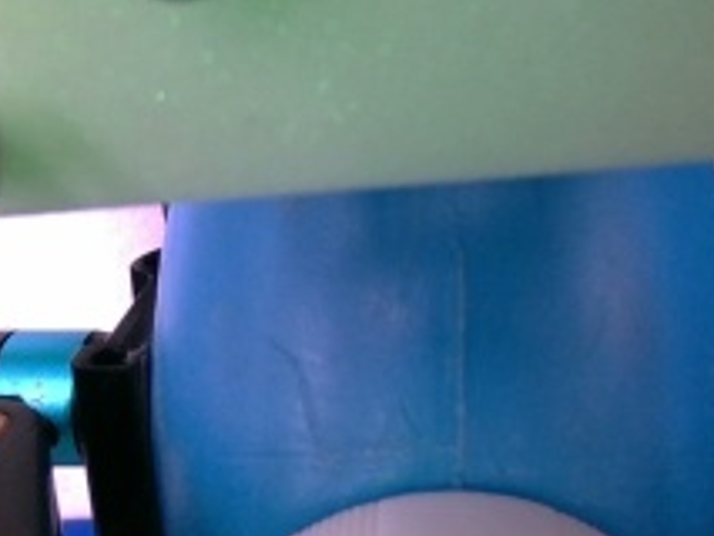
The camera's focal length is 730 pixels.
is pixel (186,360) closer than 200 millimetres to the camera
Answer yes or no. yes
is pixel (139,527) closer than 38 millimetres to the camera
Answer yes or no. no
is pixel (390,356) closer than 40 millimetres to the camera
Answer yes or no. no
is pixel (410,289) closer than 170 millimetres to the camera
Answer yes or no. yes
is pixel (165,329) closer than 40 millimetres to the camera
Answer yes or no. no
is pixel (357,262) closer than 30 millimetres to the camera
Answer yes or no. no
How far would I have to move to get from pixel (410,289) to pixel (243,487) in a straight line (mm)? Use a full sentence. Pixel (410,289) and pixel (243,487) are 25 millimetres apart.
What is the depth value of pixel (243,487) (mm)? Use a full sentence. Pixel (243,487) appears at a camera distance of 69 millimetres.
